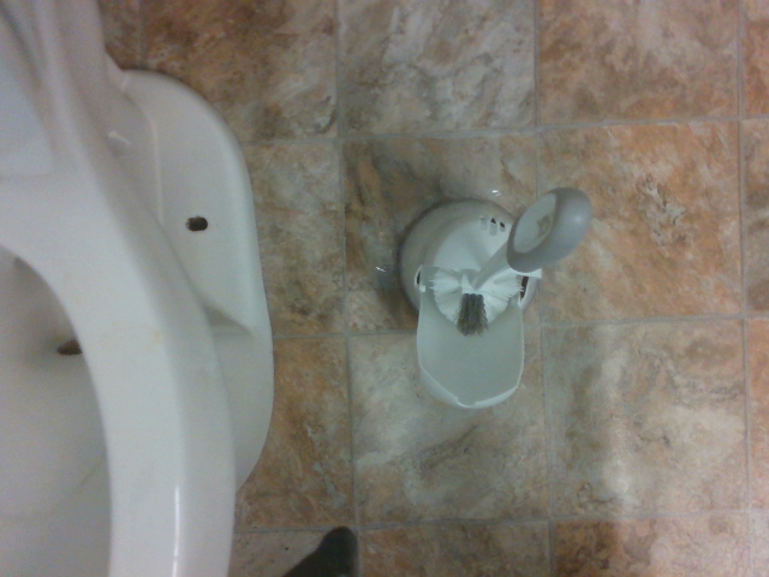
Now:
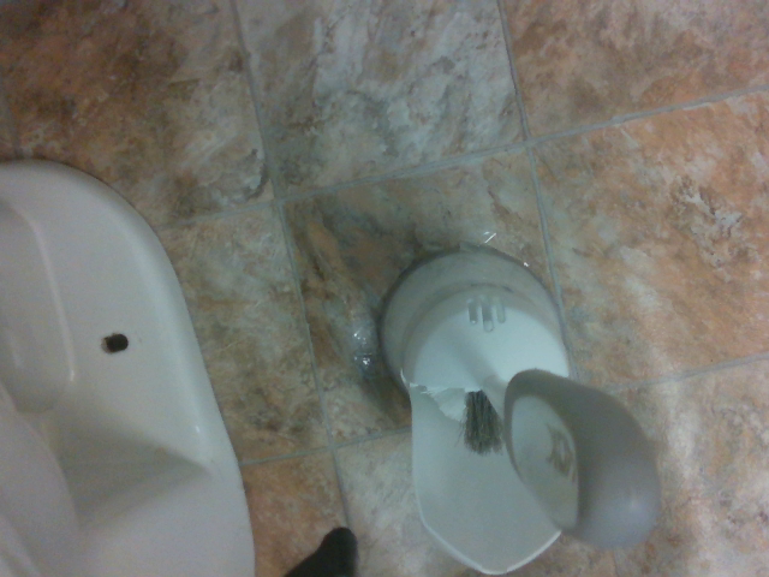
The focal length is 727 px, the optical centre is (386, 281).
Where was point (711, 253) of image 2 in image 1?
[658, 234]
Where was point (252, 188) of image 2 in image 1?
[322, 125]
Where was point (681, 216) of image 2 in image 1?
[641, 203]
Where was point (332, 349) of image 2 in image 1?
[361, 259]
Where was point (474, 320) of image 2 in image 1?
[484, 227]
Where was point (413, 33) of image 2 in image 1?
[467, 31]
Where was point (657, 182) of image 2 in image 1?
[628, 174]
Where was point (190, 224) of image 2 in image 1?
[269, 144]
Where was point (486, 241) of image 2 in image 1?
[492, 197]
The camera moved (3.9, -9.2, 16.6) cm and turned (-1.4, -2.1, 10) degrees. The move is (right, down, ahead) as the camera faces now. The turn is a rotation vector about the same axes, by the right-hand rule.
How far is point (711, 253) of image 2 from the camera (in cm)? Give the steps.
Same point in image 1: (658, 234)
Lens distortion: small
Corrected for the turn = (658, 234) rotated by (1.4, 2.1, -10) degrees = (675, 166)
Shift in y = 166 - 253 = -87 px
Pixels from centre = 166 - 281 = -115 px
Depth = (focal length * move down - pixels from centre * move ahead) / shift = (727 * (-9.2) - (-115) * 16.6) / (-87) = (-6688.4 - (-1909)) / (-87) = -4779.4 / (-87) = 54.9 cm
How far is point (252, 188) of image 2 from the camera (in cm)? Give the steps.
Same point in image 1: (322, 125)
Lens distortion: small
Corrected for the turn = (322, 125) rotated by (1.4, 2.1, -10) degrees = (321, 118)
Shift in y = 118 - 188 = -70 px
Pixels from centre = 118 - 281 = -163 px
Depth = (focal length * move down - pixels from centre * move ahead) / shift = (727 * (-9.2) - (-163) * 16.6) / (-70) = (-6688.4 - (-2705.8)) / (-70) = -3982.6 / (-70) = 56.9 cm
